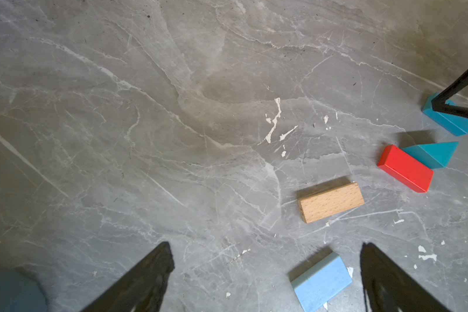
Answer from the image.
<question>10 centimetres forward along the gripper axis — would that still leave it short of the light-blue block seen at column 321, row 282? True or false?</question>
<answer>False</answer>
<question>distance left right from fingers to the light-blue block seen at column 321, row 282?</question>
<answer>Should be 2.4 inches right.</answer>
